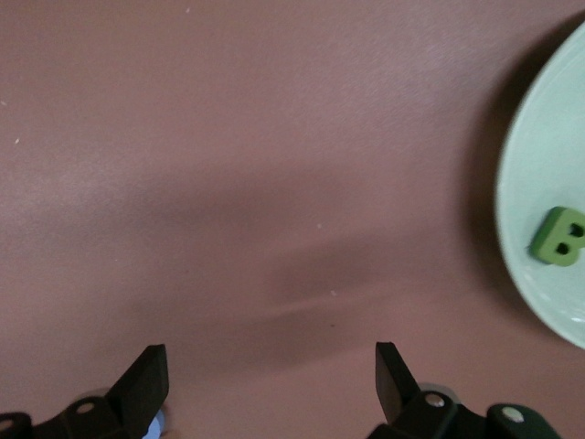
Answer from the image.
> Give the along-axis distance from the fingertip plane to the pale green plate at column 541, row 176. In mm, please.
35 mm.
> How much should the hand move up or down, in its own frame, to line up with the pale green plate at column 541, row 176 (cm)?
Shift 8.1 cm up.
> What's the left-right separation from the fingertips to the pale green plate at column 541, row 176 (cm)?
Roughly 14.6 cm right.
